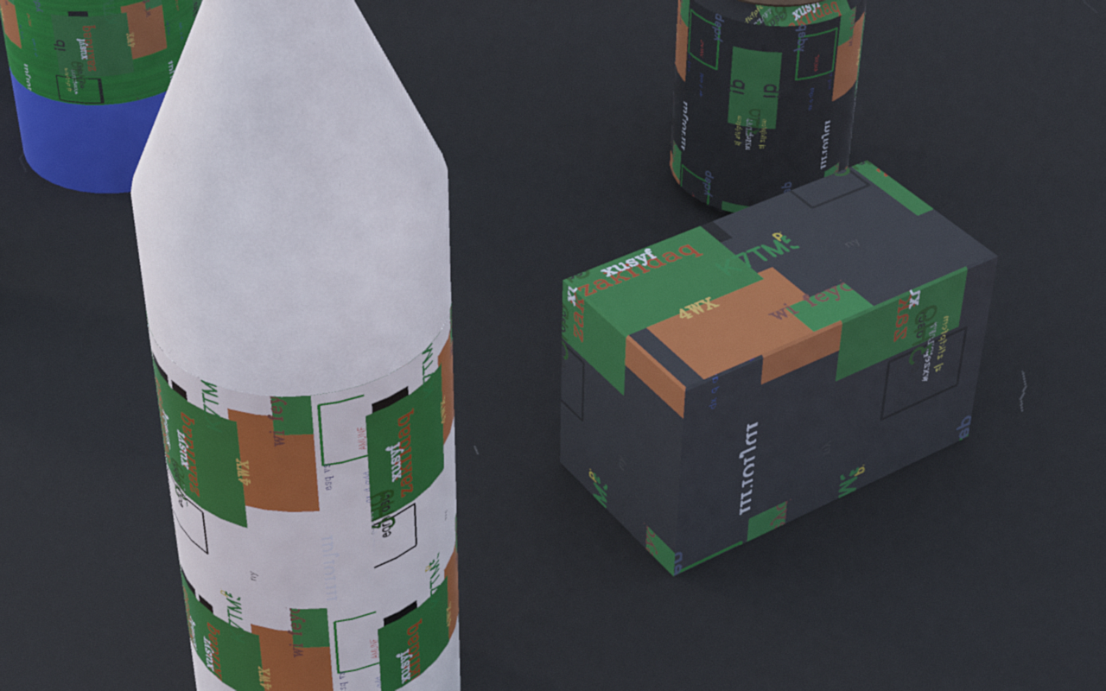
- does the box at (771, 362) sit closer to the lens than point (359, 246) does
- No.
- From where the camera is, is point (232, 175) the more distant one compared to point (650, 452)?
- No.
- When you look at this photo, can you tell me which of the two, point (927, 59) or point (946, 273), is positioned farther away from the camera that took it?
- Point (927, 59).
- Could you figure out which of point (455, 263) and point (740, 320) is farther away?
- Point (455, 263).
- How far are point (455, 263) and the box at (771, 362) from each other? Report lengths in cm.
- 19.2 cm.
